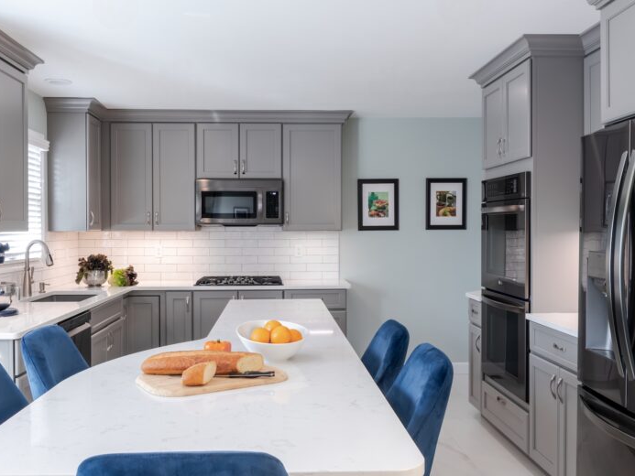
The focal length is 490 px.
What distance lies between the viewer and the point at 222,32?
2744 mm

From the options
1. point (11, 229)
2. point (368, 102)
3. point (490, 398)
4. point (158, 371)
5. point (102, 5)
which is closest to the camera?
point (158, 371)

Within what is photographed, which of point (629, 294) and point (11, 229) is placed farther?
point (11, 229)

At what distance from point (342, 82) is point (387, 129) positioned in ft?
4.42

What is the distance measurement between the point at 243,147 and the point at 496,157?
2276 millimetres

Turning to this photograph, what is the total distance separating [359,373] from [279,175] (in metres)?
3.15

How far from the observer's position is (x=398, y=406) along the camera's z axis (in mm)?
1606

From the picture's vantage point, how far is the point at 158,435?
3.69 ft

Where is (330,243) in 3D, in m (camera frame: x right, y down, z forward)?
(0.13, 0.06, 4.94)

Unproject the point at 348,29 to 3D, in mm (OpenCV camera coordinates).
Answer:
(172, -1165, 2740)

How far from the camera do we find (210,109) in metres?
4.44

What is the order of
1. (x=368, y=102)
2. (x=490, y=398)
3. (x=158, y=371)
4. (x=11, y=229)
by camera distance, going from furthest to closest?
(x=368, y=102), (x=490, y=398), (x=11, y=229), (x=158, y=371)

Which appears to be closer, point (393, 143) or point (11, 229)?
point (11, 229)

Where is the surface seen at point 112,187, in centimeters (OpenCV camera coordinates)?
(-194, -48, 450)

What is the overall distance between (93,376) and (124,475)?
977 mm

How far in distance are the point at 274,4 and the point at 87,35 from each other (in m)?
1.14

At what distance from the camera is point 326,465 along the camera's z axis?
101 cm

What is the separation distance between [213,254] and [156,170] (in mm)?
993

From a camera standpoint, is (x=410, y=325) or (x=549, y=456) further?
(x=410, y=325)

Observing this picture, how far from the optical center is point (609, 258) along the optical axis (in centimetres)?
187

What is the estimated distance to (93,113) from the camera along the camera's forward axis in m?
4.26

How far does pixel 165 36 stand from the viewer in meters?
2.77

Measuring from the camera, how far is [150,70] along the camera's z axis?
11.0ft
